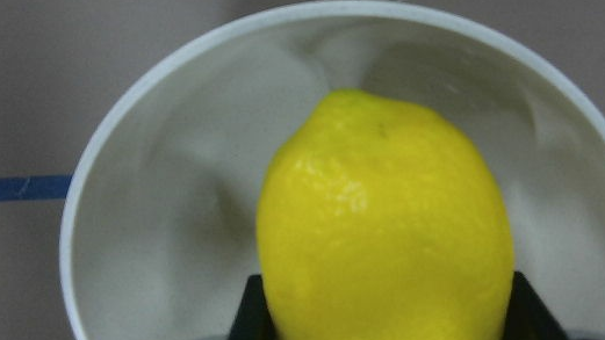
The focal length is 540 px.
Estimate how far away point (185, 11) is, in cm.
18.8
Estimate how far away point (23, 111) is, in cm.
20.0
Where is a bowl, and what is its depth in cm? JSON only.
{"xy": [158, 225], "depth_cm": 17.1}
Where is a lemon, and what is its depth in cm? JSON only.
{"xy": [384, 246], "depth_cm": 12.2}
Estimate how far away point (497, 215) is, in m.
0.133
